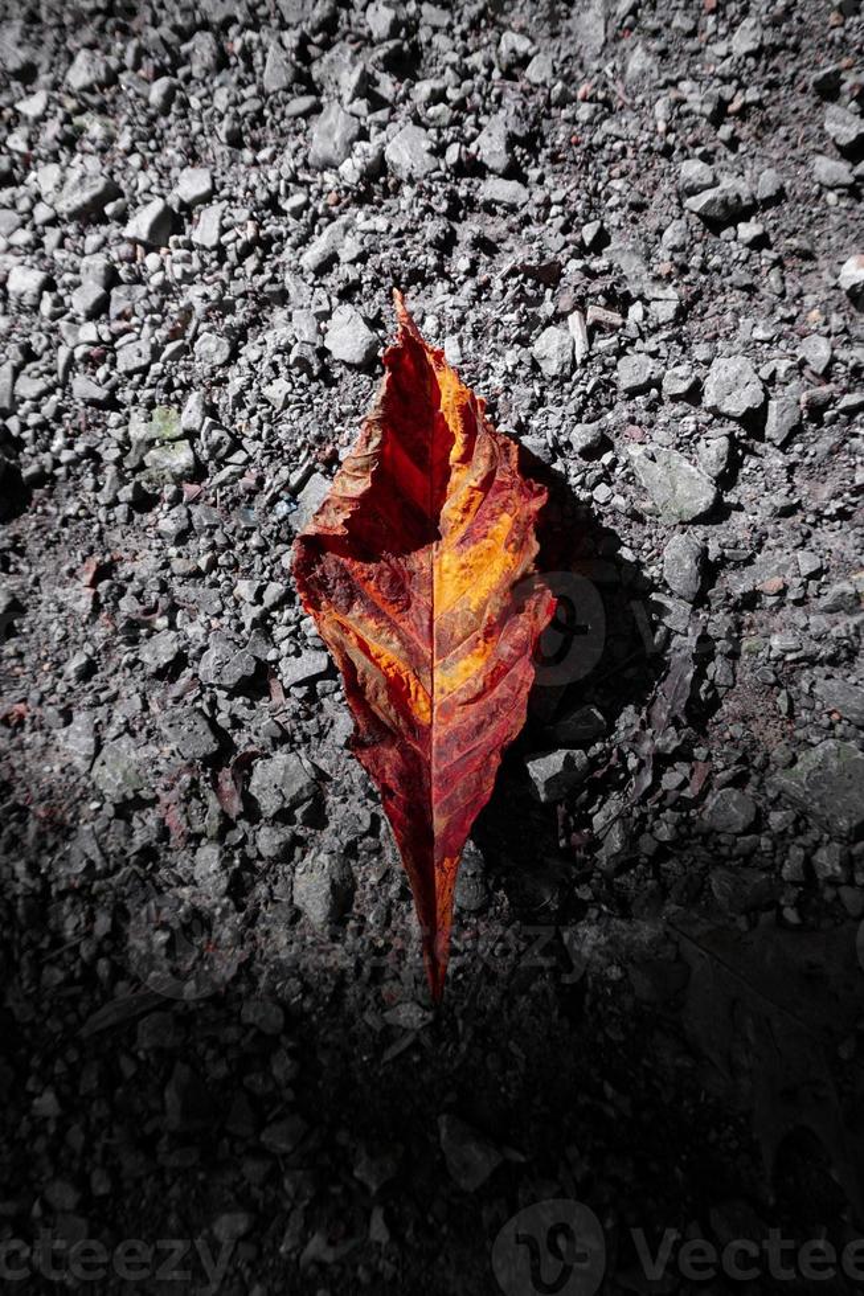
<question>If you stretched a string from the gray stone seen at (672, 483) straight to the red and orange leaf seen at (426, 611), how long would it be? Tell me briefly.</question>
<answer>Roughly 2.4 inches.</answer>
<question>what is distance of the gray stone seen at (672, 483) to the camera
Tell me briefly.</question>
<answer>7.0 inches, roughly.</answer>
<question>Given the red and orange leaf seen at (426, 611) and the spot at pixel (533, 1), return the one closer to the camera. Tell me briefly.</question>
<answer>The red and orange leaf seen at (426, 611) is nearer.</answer>
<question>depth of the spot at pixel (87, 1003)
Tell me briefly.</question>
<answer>It's 6.2 inches away.</answer>
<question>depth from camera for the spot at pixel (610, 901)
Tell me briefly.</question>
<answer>Its depth is about 6.2 inches.</answer>
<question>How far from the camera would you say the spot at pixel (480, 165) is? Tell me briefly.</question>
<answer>Depth: 7.7 inches.</answer>
